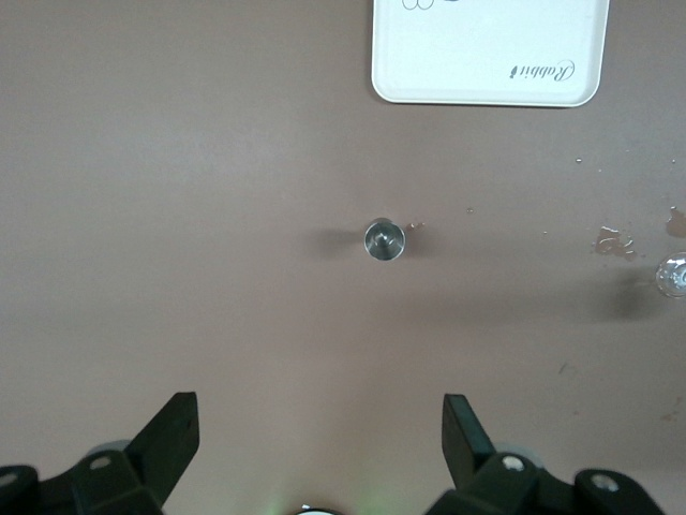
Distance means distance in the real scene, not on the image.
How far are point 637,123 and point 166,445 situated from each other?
68.8 centimetres

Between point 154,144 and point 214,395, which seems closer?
point 154,144

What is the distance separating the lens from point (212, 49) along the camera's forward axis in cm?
56.3

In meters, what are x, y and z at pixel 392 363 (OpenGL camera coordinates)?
(0.071, -0.155, -0.637)

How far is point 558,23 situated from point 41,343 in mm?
885

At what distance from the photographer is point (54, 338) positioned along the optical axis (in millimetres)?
637

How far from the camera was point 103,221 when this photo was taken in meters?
0.606

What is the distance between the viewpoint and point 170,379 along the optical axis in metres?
0.647

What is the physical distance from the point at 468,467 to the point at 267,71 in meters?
0.570

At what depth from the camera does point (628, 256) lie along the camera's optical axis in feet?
1.984

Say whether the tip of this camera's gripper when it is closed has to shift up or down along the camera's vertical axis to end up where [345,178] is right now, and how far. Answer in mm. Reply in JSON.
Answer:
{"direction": "up", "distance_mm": 181}

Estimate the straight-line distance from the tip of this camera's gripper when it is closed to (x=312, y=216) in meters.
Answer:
0.457

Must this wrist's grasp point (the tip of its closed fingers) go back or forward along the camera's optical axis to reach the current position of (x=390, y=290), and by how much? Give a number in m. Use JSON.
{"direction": "forward", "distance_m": 0.454}

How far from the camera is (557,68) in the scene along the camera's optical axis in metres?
0.561

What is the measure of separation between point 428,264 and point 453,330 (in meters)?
0.110

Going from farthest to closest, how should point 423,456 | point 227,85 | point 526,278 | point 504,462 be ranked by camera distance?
point 423,456 > point 526,278 > point 227,85 > point 504,462

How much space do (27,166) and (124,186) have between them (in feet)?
0.467

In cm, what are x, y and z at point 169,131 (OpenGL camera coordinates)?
(-24.9, 18.4, -58.2)

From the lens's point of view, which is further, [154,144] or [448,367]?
[448,367]

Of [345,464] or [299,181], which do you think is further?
[345,464]

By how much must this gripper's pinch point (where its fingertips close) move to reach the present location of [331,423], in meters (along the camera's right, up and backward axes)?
(-0.013, -0.192, -0.491)

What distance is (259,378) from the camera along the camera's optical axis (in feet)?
2.113

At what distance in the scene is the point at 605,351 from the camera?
0.630 metres

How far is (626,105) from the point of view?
56.9cm

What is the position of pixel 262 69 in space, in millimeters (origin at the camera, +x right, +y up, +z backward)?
(-116, 264, -567)

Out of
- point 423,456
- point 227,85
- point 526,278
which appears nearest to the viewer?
point 227,85

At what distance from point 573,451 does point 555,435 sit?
0.138ft
